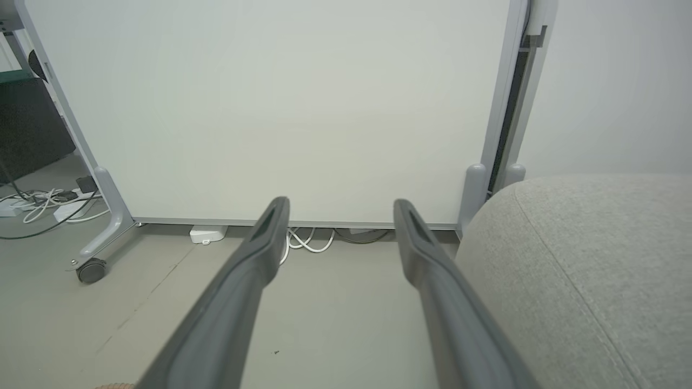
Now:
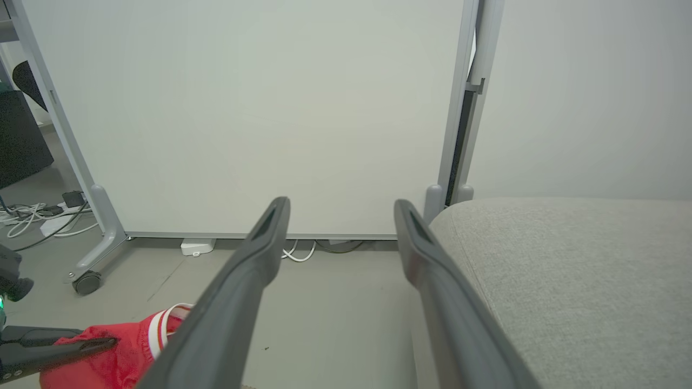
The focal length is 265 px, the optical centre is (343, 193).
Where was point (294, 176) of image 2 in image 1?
[310, 155]
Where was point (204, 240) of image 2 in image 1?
[214, 227]
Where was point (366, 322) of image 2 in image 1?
[393, 326]
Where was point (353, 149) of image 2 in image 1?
[378, 122]
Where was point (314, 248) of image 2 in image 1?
[333, 238]
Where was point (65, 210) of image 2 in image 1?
[79, 196]
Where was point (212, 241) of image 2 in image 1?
[223, 228]
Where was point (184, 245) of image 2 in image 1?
[193, 232]
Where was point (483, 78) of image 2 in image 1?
[545, 25]
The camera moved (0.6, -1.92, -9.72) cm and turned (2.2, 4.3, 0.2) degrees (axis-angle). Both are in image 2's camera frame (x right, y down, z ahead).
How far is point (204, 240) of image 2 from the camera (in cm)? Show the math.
Same point in image 1: (214, 227)
Lens distortion: small
With the camera's turn undone = (214, 227) rotated by (-2.2, -4.3, -0.2) degrees = (188, 240)
Shift in x = 188 - 204 = -16 px
Pixels from centre = 188 - 343 = -155 px
Depth = (focal length * move right - pixels from centre * move ahead) / shift = (265 * 0.6 - (-155) * (-9.72)) / (-16) = (159 - 1506.6) / (-16) = -1347.6 / (-16) = 84.2 cm
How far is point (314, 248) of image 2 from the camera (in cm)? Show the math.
Same point in image 1: (333, 238)
Lens distortion: small
With the camera's turn undone = (333, 238) rotated by (-2.2, -4.3, -0.2) degrees = (313, 249)
Shift in x = 313 - 314 = -1 px, too small to triangulate
Depth by eye ~ 84.0 cm
